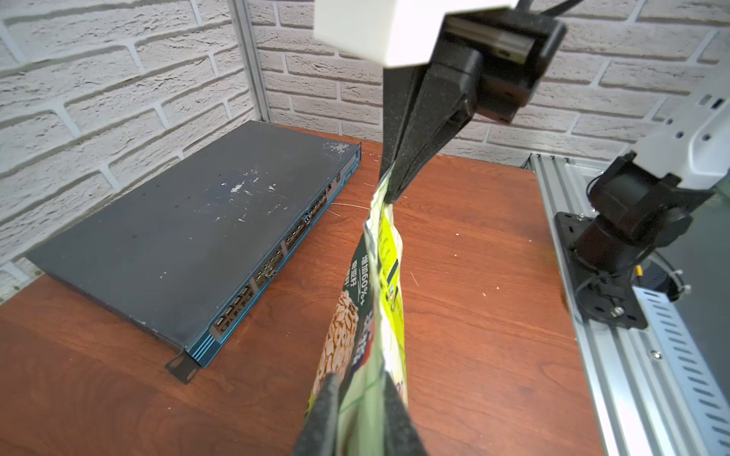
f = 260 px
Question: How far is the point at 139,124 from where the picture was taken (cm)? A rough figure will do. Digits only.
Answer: 46

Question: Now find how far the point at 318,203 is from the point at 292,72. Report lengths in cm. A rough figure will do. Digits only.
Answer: 43

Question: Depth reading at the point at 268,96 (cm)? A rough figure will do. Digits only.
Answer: 71

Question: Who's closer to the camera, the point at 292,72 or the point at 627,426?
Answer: point at 627,426

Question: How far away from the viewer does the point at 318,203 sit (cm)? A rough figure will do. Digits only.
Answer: 42

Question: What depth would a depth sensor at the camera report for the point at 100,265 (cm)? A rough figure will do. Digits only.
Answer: 32

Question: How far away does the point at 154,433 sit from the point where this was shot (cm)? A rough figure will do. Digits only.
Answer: 25

